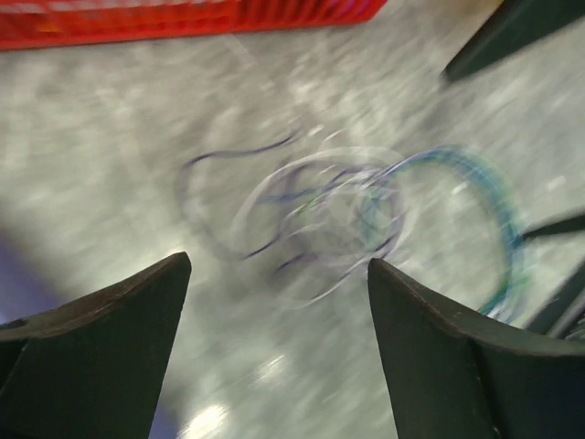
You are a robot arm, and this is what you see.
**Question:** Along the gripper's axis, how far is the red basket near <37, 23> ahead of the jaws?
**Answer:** 17.1 centimetres or so.

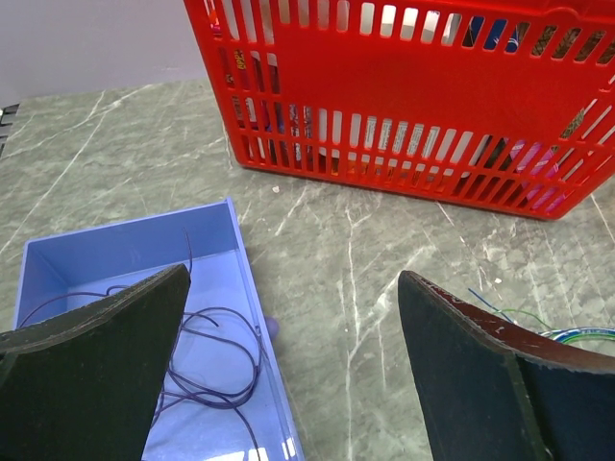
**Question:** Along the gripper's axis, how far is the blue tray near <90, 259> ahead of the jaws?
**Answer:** 11.0 centimetres or so.

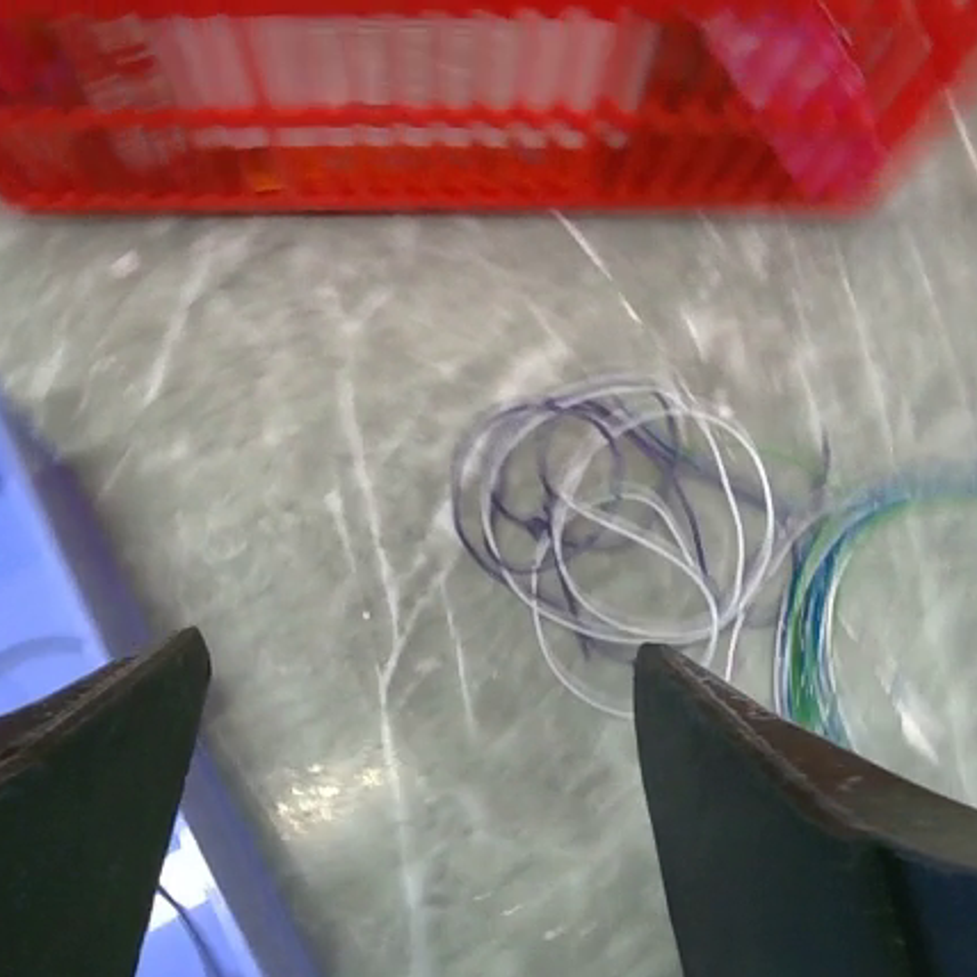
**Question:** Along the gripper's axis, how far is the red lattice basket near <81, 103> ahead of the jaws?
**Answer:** 24.3 centimetres or so.

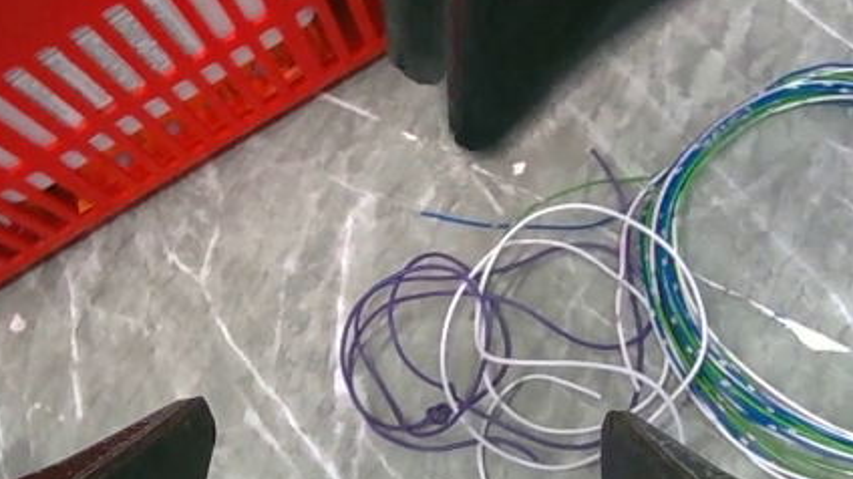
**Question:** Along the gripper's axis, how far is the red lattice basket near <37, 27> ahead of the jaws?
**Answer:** 17.8 centimetres or so.

